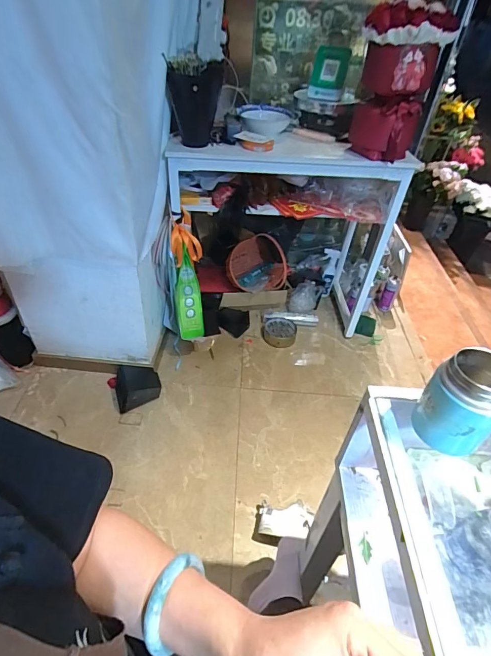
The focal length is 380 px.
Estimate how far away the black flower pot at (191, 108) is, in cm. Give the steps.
Endpoints: (205, 62), (205, 146)
Physical size ~ 25.9 cm
Size in the image = 146 - 62 = 84 px
Depth = focal length * physical size / size in the image = 380 * 25.9 / 84 = 117.2 cm
